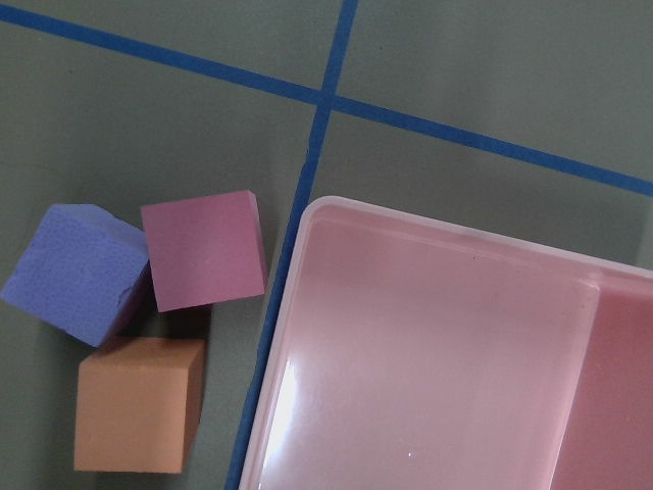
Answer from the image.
If a marble started at the orange cube @ (139, 388) and rolled straight toward the left edge of the photo, would it cross the photo's centre line?
no

Which side of the purple cube @ (78, 278) is the inner side, facing the magenta cube @ (205, 242), in the image, left or right?
right

A horizontal line sweeps down the photo from the top edge. Which of the purple cube @ (78, 278) or the orange cube @ (139, 388) does it touch first?
the purple cube

